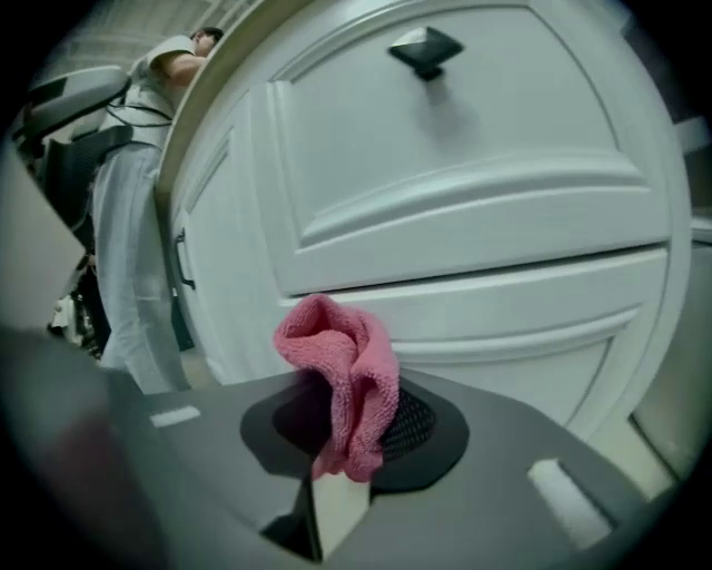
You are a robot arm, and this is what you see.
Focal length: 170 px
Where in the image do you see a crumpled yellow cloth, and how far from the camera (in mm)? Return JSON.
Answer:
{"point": null, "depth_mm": null}
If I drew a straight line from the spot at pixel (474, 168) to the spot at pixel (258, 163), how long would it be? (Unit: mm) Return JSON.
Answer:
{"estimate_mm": 152}
